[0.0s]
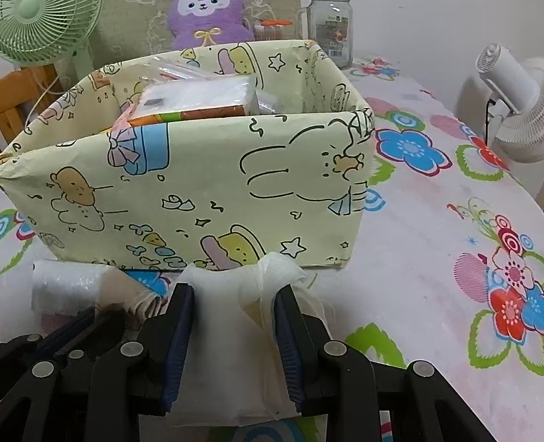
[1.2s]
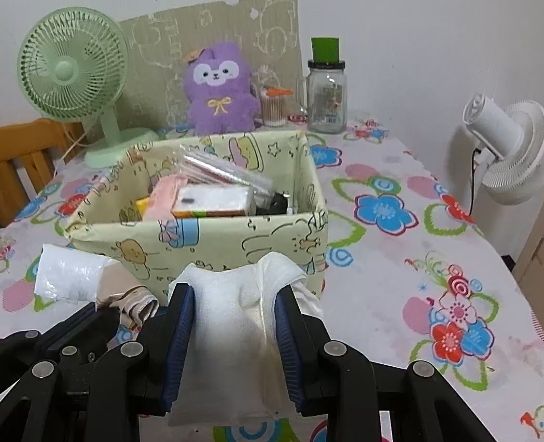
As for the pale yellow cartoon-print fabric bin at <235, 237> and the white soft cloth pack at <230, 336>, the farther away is the pale yellow cartoon-print fabric bin.
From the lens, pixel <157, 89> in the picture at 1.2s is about 60.4 cm away.
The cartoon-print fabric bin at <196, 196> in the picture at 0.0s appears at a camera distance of 12.3 cm.
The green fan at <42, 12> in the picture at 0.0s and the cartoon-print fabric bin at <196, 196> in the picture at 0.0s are 41.5 cm apart.
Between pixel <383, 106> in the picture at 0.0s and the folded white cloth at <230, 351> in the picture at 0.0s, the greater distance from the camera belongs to pixel <383, 106> in the picture at 0.0s.
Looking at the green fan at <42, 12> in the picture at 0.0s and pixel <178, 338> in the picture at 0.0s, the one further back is the green fan at <42, 12> in the picture at 0.0s.
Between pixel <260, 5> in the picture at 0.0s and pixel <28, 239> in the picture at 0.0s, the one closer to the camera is pixel <28, 239> in the picture at 0.0s.
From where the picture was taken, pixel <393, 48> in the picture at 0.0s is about 55.2 cm away.
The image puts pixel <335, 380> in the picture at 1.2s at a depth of 7.1 cm.
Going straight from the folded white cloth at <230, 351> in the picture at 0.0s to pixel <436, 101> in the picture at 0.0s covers 43.1 cm.
